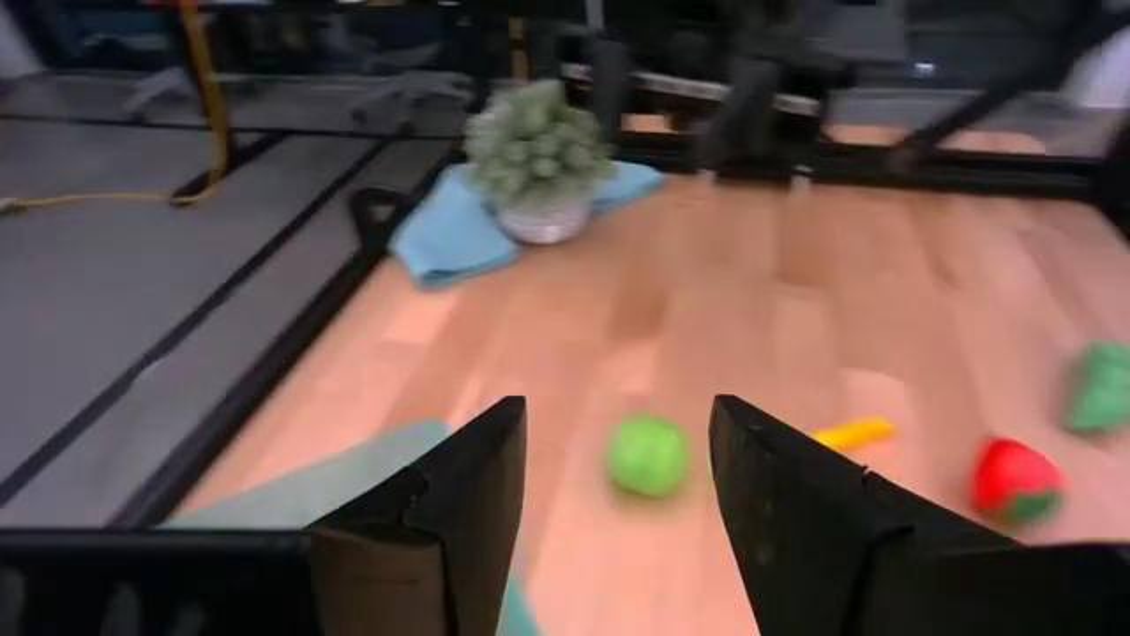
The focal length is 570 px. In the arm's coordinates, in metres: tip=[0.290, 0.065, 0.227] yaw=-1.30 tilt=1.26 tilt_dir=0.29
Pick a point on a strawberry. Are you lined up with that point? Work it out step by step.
Strawberry: pixel (1017, 479)
Where the gripper would land, going straight down: below the picture
Error right in the picture ≈ 0.231 m
Error up in the picture ≈ 0.123 m
Picture right, in the arm's axes = (cos(yaw), sin(yaw)) = (cos(-1.30), sin(-1.30)) = (0.267, -0.964)
Picture up, in the arm's axes = (-sin(yaw), cos(yaw)) = (0.964, 0.267)
Move = error right · picture right + error up · picture up = 0.231 · (0.267, -0.964) + 0.123 · (0.964, 0.267) = (0.180, -0.190) m
Target = tip + move = (0.290, 0.065) + (0.180, -0.190) = (0.470, -0.125) m
Length of the move = √(0.180² + (-0.190)²) = 0.262 m
Lined up (within 0.02 m)? 0.262 ≥ 0.02, so no
